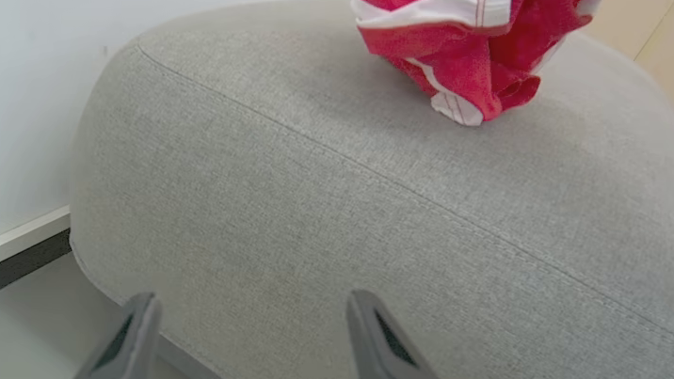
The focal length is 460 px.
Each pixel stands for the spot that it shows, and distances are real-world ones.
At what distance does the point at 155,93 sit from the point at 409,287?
0.226 metres

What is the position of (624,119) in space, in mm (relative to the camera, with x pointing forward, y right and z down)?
(450, 239, -56)

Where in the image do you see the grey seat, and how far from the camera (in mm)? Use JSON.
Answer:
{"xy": [439, 222], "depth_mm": 294}

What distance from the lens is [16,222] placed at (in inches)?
18.69

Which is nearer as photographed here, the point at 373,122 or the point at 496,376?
the point at 496,376

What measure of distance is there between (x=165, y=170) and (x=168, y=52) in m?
0.093

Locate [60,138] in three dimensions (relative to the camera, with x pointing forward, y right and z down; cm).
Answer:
(49.2, -31.3, -6.3)

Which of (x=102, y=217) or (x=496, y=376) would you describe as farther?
(x=102, y=217)

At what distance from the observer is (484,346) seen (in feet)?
0.915

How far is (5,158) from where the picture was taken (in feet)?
1.411

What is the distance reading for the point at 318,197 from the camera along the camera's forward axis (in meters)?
0.304

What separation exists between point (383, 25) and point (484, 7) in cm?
5.5

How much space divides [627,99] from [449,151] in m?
0.300

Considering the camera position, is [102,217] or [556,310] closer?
[556,310]

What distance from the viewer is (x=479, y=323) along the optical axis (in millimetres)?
280

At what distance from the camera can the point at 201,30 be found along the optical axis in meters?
0.379

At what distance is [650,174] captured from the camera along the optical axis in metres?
0.374

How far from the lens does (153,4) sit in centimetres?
54.7
